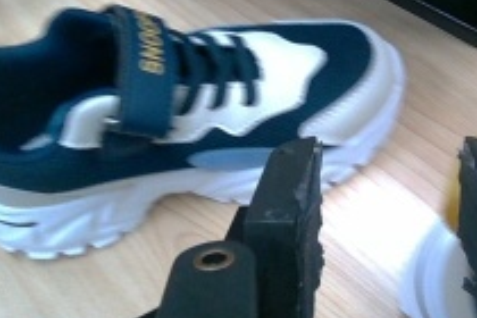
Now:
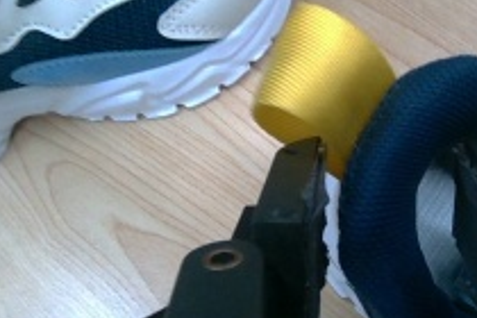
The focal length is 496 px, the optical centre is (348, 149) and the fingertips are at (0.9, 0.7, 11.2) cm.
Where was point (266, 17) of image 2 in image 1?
[373, 132]
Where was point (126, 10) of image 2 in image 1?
[281, 118]
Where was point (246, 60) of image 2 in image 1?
[352, 163]
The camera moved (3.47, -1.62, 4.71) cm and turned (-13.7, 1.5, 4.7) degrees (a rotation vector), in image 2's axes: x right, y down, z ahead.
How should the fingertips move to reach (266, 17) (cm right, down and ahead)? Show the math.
In image 1: (373, 132)
Lens distortion: small
Corrected for the turn = (373, 132) rotated by (13.7, -1.5, -4.7) degrees = (354, 9)
Shift in x = 354 − 266 = 88 px
Pixels from centre = 354 − 348 = 6 px
Depth = (focal length × move right − pixels from centre × move ahead) ÷ shift = (496 × 3.47 − 6 × 4.71) ÷ 88 = (1721.12 − 28.26) ÷ 88 = 1692.86 ÷ 88 = 19.2 cm
Right of the camera = (x − centre x) × depth ÷ focal length = (266 − 348) × 19.2 ÷ 496 = -3.2 cm
Down from the camera = (y − centre y) × depth ÷ focal length = (17 − 149) × 19.2 ÷ 496 = -5.1 cm
From the fingertips = (right, down, depth) − fingertips = (-3.2, -5.1, 19.2) − (0.9, 0.7, 11.2) = (-4.1, -5.8, 8.0) cm
Between the fingers? no
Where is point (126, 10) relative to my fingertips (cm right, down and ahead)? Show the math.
In image 1: (281, 118)
Lens distortion: small
Corrected for the turn = (281, 118) rotated by (13.7, -1.5, -4.7) degrees = (257, 1)
Shift in x = 257 − 126 = 131 px
Pixels from centre = 257 − 348 = -91 px
Depth = (focal length × move right − pixels from centre × move ahead) ÷ shift = (496 × 3.47 − (-91) × 4.71) ÷ 131 = (1721.12 − (-428.61)) ÷ 131 = 2149.73 ÷ 131 = 16.4 cm
Right of the camera = (x − centre x) × depth ÷ focal length = (126 − 348) × 16.4 ÷ 496 = -7.3 cm
Down from the camera = (y − centre y) × depth ÷ focal length = (10 − 149) × 16.4 ÷ 496 = -4.6 cm
From the fingertips = (right, down, depth) − fingertips = (-7.3, -4.6, 16.4) − (0.9, 0.7, 11.2) = (-8.2, -5.3, 5.2) cm
Between the fingers? no
